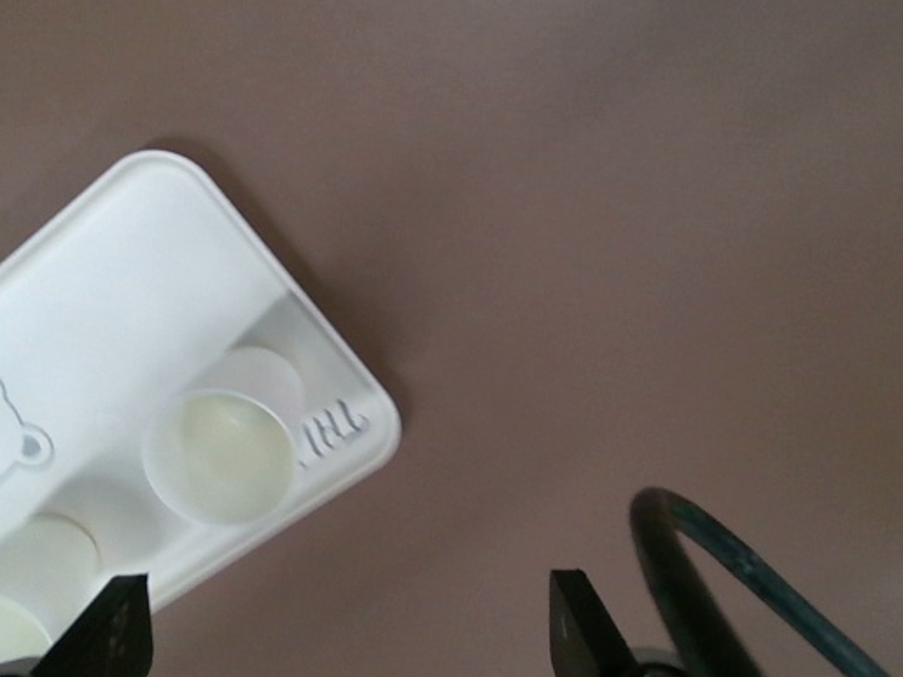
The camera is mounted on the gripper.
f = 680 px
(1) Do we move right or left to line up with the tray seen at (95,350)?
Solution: Left!
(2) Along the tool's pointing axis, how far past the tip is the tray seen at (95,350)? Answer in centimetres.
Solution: Looks like 22.9cm.
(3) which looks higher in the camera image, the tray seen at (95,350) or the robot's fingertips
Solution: The tray seen at (95,350) is higher in the camera image.
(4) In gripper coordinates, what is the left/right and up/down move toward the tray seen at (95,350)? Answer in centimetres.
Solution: You'd move 15.8cm left and 2.5cm up.
